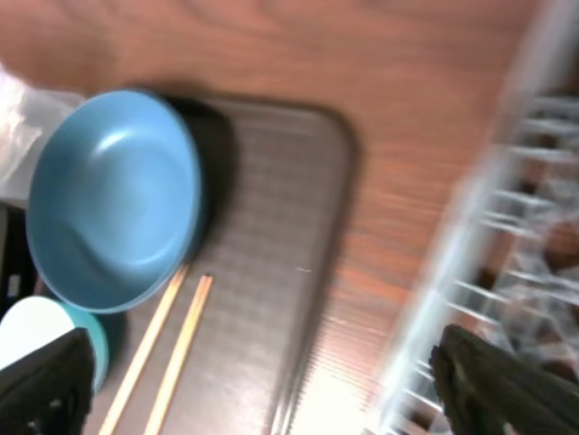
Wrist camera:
How far apart are the fingertips and the brown tray near <274, 146>? Report lengths in inches. Answer: 10.5
